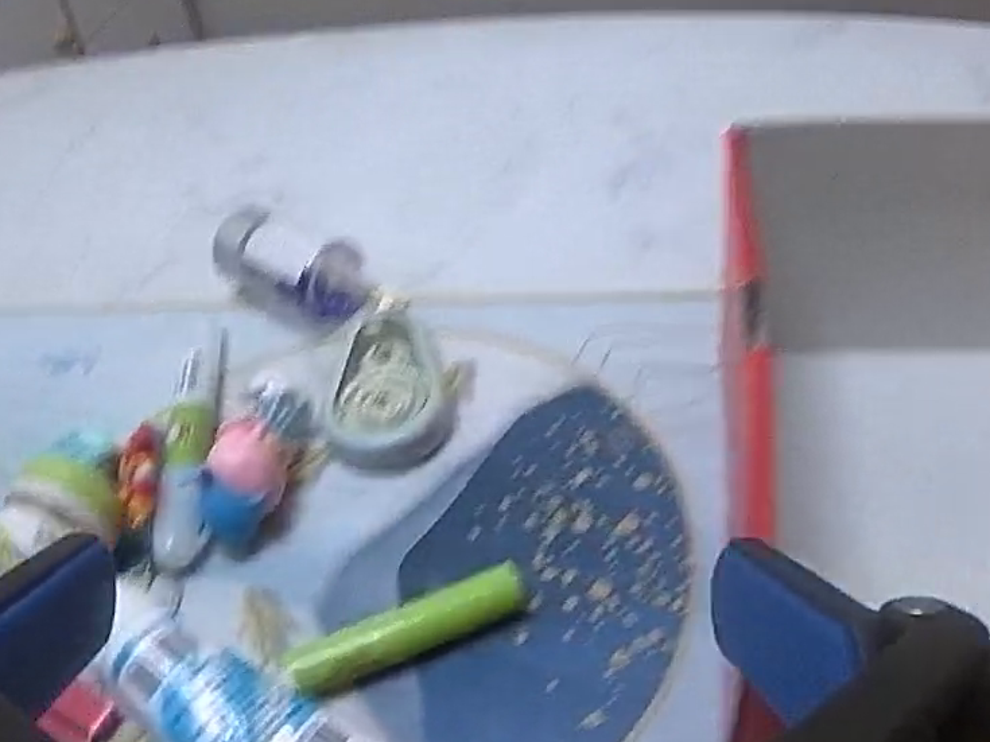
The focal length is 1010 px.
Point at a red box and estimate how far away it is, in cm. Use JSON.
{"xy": [750, 340], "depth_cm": 26.7}
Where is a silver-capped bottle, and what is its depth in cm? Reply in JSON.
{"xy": [292, 259], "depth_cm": 44.0}
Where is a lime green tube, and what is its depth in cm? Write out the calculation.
Location: (407, 629)
Endpoints: (283, 682), (527, 586)
Apparent size = √((527 − 283)² + (682 − 586)²) = 262 px
True size ≈ 8.5 cm
Distance from the camera = focal length × true size / apparent size = 1010 × 8.5 / 262 = 32.8 cm
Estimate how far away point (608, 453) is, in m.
0.372
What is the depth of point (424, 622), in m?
0.313
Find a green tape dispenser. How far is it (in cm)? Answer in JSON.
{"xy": [387, 393], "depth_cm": 39.7}
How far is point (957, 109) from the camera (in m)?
0.508
